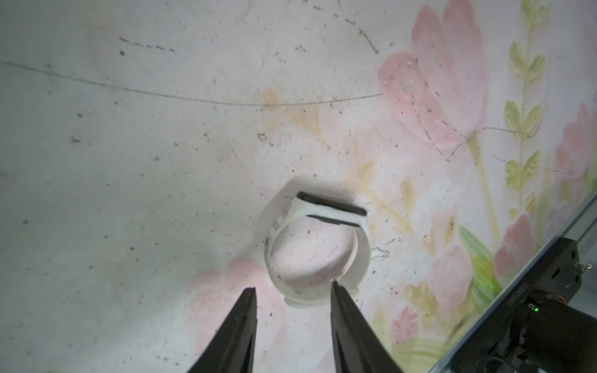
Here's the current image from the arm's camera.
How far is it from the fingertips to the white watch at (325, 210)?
44 mm
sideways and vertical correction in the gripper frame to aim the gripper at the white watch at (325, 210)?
right: 17 mm, then up: 24 mm
